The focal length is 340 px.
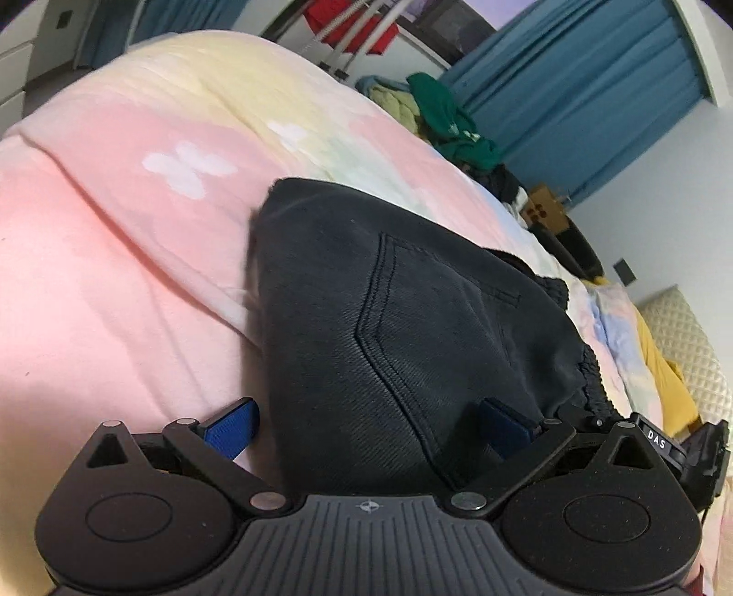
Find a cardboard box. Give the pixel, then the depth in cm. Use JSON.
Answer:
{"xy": [545, 211], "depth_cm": 179.3}

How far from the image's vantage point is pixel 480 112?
5.204ft

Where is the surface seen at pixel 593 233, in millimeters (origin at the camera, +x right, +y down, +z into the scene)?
(1494, -587, 1871)

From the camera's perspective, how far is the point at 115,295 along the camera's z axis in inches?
5.87

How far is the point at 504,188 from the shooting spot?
4.908 ft

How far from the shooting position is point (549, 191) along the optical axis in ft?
5.778

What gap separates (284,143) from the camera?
1.200 ft

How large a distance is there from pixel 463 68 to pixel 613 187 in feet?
4.285

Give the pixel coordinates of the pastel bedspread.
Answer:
[114,239]

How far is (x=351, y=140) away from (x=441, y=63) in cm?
152.6

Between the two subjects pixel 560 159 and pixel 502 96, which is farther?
pixel 560 159

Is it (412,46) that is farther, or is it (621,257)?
(621,257)

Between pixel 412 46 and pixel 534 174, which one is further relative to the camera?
pixel 534 174

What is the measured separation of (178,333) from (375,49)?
4.833ft

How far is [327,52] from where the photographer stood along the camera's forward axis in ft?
3.703

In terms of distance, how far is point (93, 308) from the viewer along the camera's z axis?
0.136 metres

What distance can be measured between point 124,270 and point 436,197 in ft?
1.728

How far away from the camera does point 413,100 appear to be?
1403 mm

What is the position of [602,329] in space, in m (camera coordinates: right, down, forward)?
(0.895, 0.031, 1.096)
